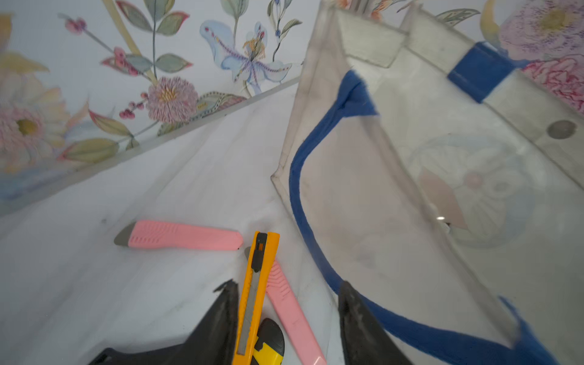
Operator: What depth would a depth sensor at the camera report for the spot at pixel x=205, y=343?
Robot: 6.3 centimeters
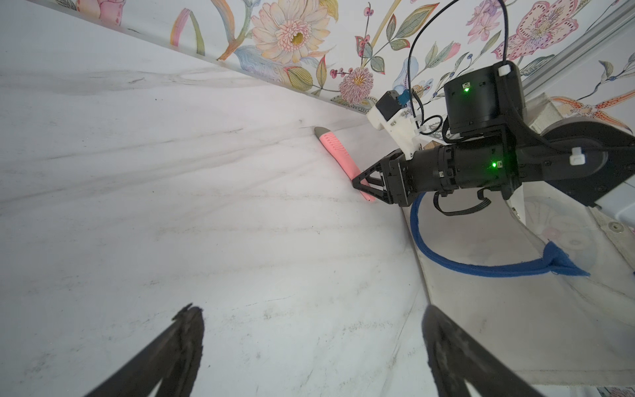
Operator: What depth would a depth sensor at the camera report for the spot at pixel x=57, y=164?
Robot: 19.8 centimeters
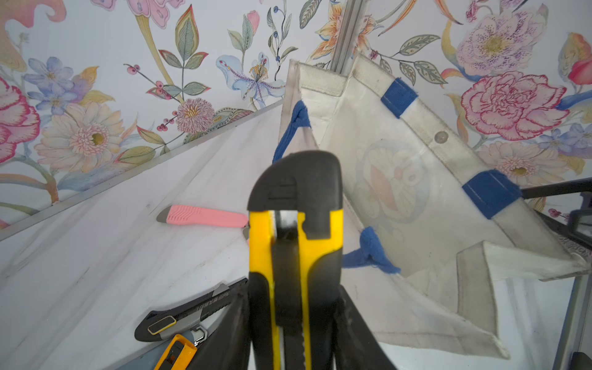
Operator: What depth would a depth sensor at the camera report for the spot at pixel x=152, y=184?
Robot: 41.2 centimeters
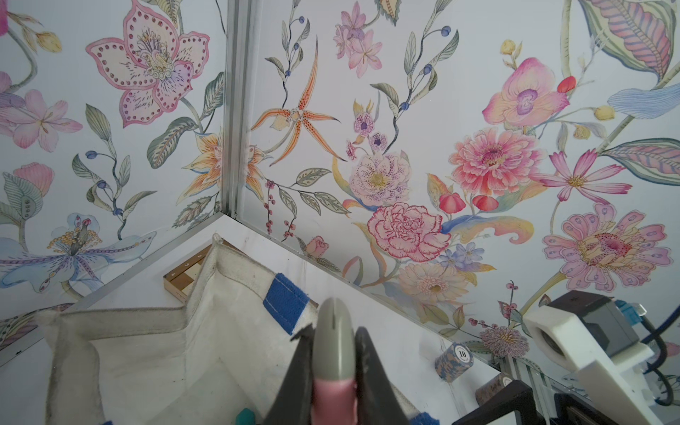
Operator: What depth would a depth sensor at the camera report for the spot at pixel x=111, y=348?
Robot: 15.8 centimeters
